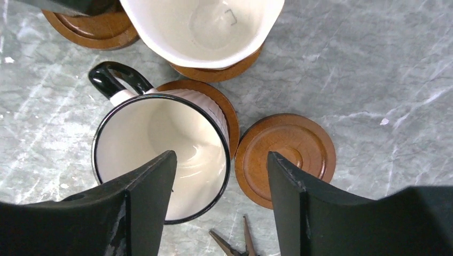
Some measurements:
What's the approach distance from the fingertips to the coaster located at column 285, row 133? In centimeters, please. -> approximately 7.0 centimeters
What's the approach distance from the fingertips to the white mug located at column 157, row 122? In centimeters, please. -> approximately 7.4 centimeters
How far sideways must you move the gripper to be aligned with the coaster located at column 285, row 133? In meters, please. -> 0.063 meters to the right
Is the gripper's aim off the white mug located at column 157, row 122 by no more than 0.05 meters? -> no
